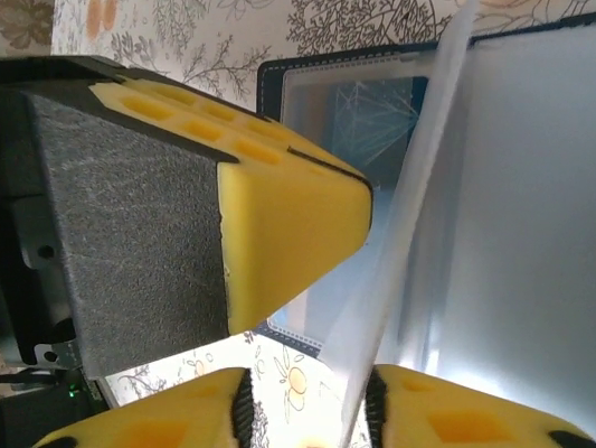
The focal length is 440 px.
### Between point x=472, y=330 and point x=113, y=253, which is nearer the lens?
Point x=113, y=253.

### distance point x=35, y=435 and point x=113, y=253
(in inches)
13.1in.

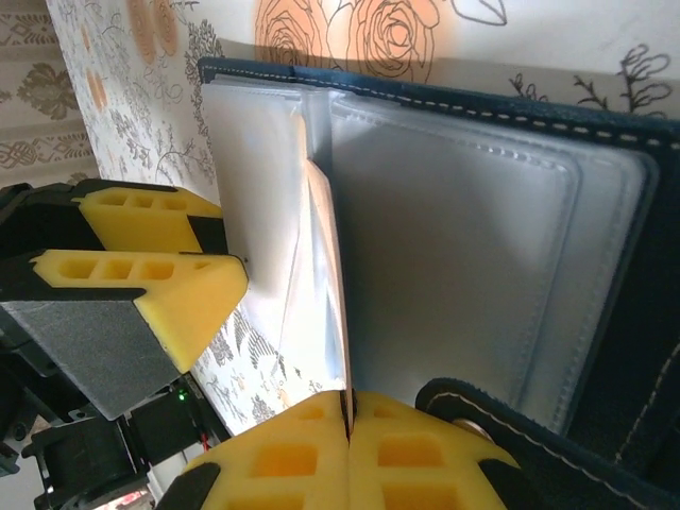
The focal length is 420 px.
### Between point x=113, y=116 and point x=537, y=70, which is nearer the lens?
Point x=537, y=70.

### distance point x=630, y=288 and point x=105, y=112
(in inches)
16.7in.

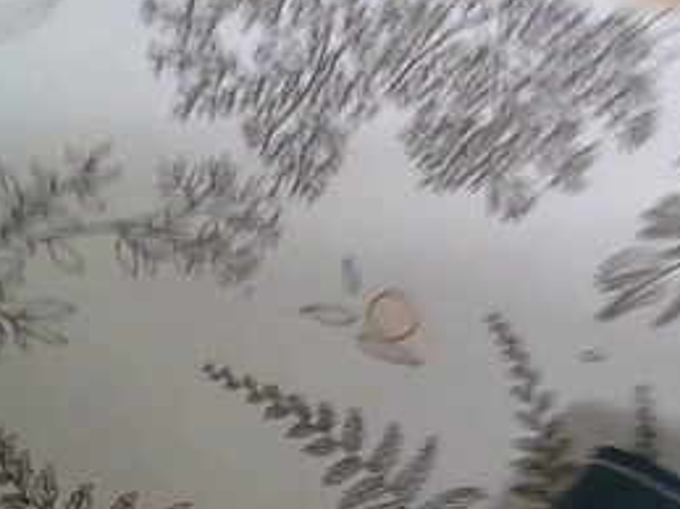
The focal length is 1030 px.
### distance point x=552, y=447 and point x=442, y=497
(in inches)
0.8in.

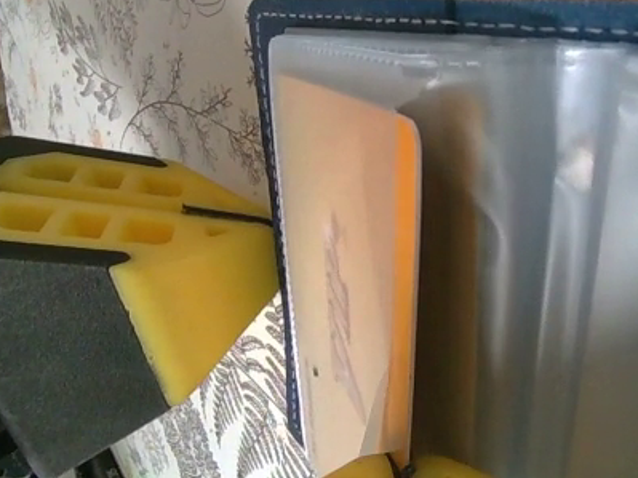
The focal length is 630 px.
### distance point x=39, y=322 and point x=350, y=325
(in inches)
2.3in.

